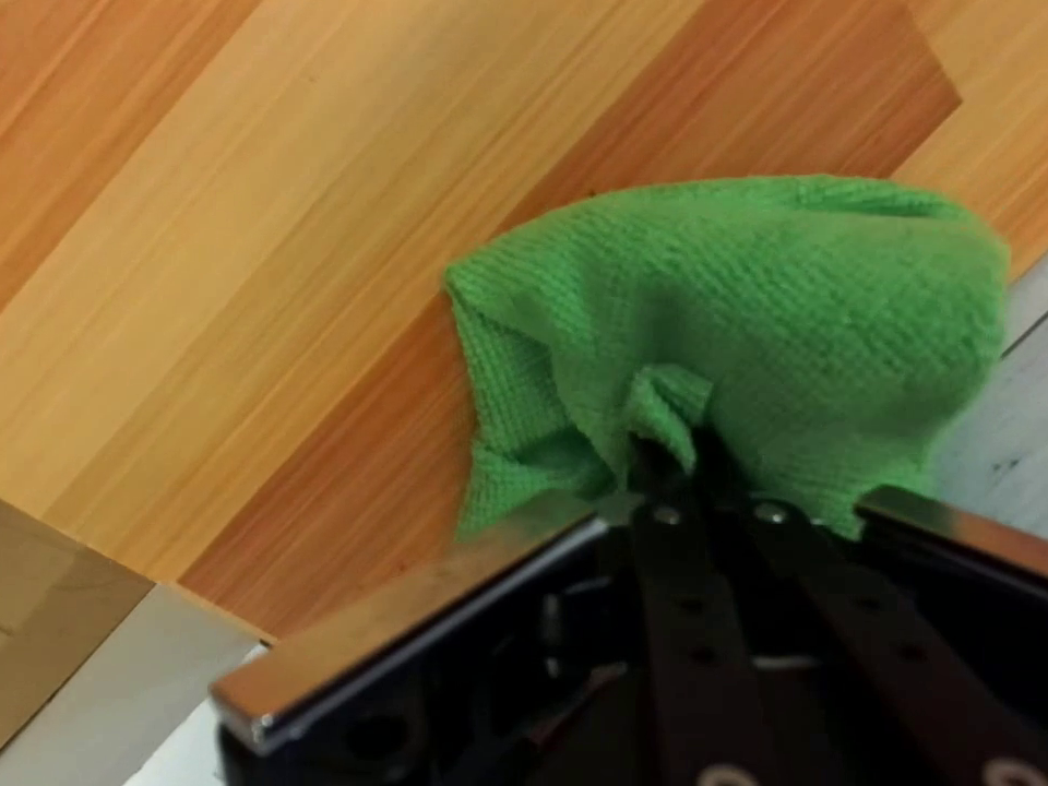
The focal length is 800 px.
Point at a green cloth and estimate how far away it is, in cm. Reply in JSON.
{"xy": [810, 306], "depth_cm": 12.5}
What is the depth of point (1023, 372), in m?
0.181
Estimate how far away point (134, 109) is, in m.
0.139
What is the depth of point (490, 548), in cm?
11.4
